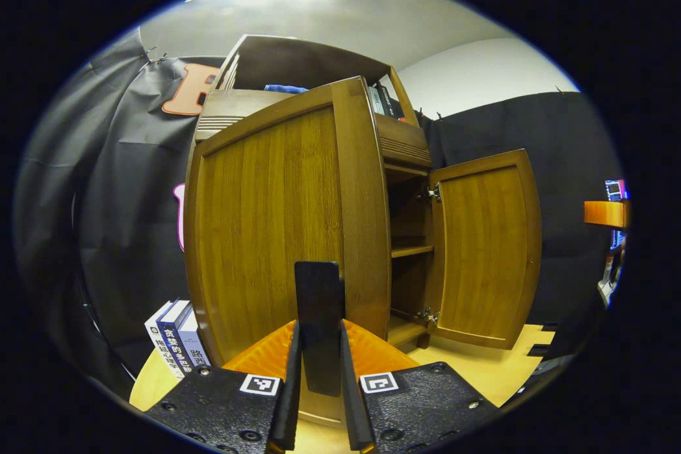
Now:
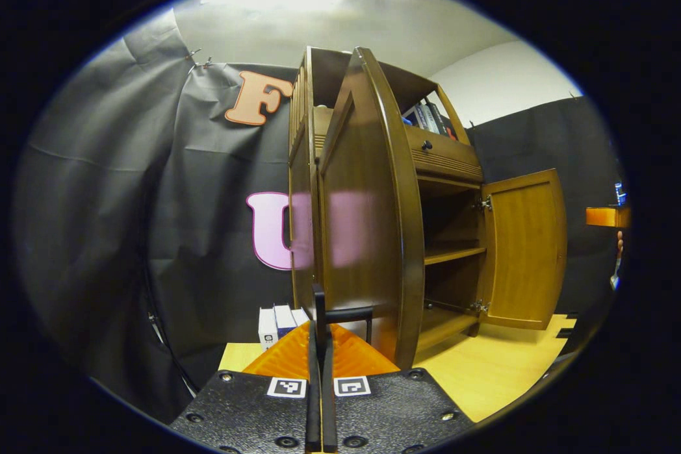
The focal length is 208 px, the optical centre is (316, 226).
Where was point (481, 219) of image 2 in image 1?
[429, 212]
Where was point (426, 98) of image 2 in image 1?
[378, 81]
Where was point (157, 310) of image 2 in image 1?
[89, 298]
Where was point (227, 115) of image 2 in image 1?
[164, 107]
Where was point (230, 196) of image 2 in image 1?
[156, 187]
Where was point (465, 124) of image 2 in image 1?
[429, 113]
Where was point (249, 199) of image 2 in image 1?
[176, 190]
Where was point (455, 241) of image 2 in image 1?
[399, 238]
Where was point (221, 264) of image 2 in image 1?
[145, 256]
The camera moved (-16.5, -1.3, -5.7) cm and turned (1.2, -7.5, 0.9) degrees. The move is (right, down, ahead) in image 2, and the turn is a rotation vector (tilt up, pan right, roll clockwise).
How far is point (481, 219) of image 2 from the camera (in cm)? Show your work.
Same point in image 1: (429, 212)
Lens distortion: too large to triangulate
Depth by eye ~ 50.6 cm
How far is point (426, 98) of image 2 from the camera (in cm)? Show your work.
Same point in image 1: (378, 81)
Lens distortion: too large to triangulate
Depth by eye ~ 65.9 cm
